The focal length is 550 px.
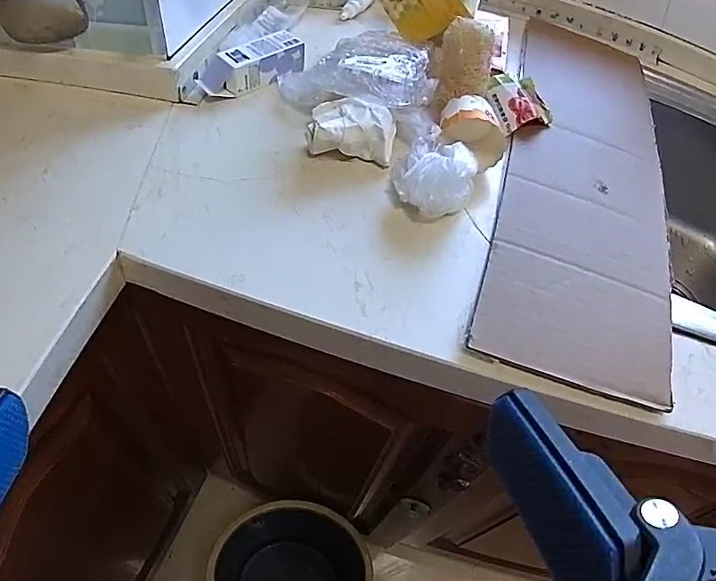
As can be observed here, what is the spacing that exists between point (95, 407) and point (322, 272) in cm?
25.2

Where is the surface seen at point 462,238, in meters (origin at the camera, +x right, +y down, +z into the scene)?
(0.081, -0.038, 0.418)

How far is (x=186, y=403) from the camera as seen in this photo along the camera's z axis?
0.637 m

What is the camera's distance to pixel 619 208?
447 millimetres

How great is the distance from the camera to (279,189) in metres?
0.431

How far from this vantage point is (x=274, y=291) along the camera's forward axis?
37.6 centimetres

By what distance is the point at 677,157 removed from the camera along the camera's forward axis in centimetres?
65.7

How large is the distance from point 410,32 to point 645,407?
1.467 feet

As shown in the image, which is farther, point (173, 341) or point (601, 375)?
point (173, 341)

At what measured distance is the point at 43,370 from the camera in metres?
0.330

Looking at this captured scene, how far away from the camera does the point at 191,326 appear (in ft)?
1.470

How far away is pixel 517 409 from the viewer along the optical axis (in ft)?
0.345

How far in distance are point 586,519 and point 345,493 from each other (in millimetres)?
681

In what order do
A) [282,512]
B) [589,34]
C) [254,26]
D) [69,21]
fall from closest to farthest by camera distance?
[69,21] → [254,26] → [589,34] → [282,512]

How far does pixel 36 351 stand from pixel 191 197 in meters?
0.173

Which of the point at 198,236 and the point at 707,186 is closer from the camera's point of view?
the point at 198,236

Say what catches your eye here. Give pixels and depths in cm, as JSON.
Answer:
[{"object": "small carton", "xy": [255, 60], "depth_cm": 48.3}, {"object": "flat cardboard sheet", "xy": [580, 224], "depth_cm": 43.1}, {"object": "red-green packet", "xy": [517, 104], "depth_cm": 48.6}, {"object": "plastic ball", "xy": [433, 180], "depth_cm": 40.2}, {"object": "black bin", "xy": [290, 580], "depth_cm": 86.2}, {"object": "yellow box", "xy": [424, 2], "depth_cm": 52.7}]

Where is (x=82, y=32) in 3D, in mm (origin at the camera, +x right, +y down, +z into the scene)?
(-263, -253, 445)
